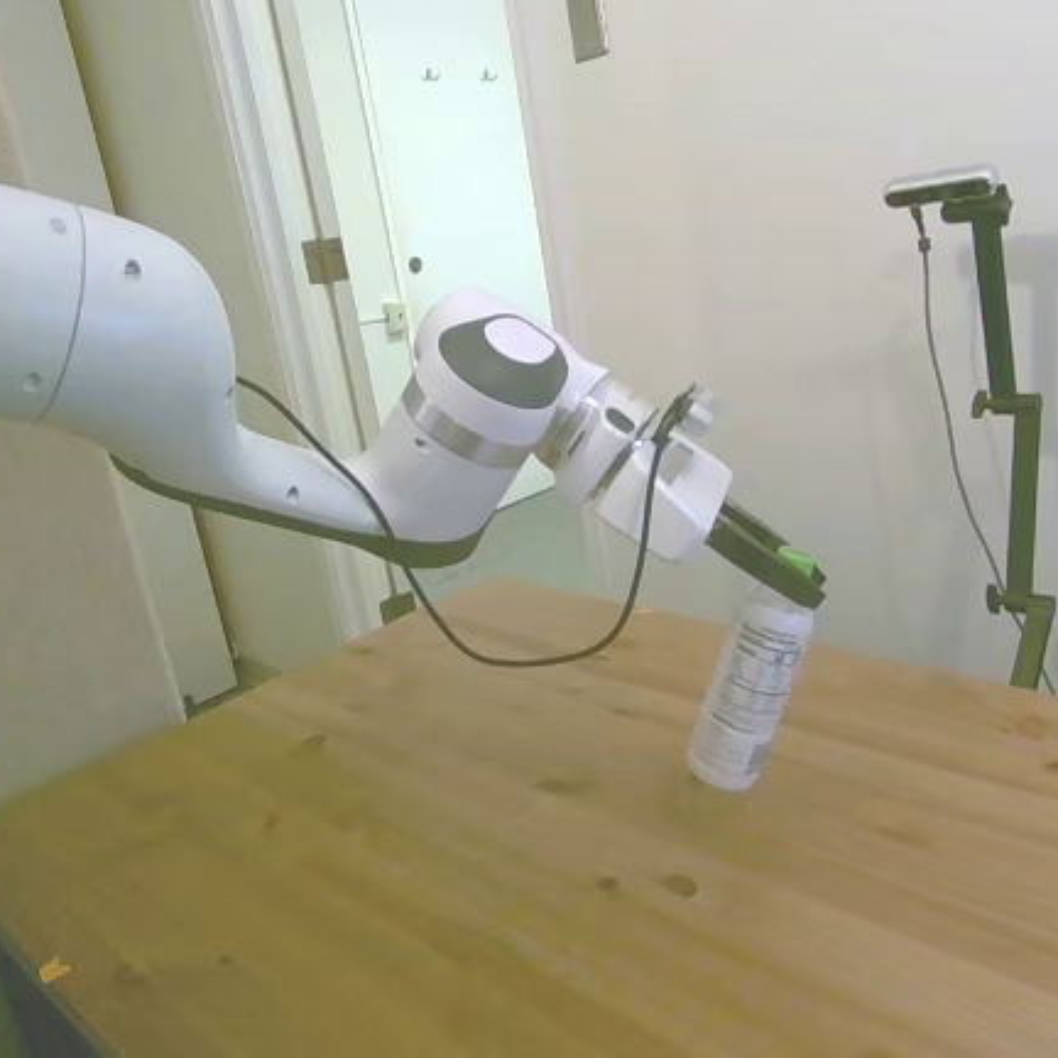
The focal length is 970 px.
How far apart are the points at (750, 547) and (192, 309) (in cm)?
40.0
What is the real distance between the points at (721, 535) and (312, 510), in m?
0.281
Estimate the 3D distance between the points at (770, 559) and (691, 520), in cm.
9.9
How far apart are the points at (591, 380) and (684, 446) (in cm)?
12.7
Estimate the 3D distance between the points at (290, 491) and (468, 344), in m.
0.143
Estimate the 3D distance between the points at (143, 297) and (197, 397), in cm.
5.8
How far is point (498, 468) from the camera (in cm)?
63.7
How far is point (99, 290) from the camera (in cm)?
44.4
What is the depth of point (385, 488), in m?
0.642
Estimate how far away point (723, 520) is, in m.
0.697
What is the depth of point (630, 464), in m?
0.642
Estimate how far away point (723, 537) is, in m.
0.699
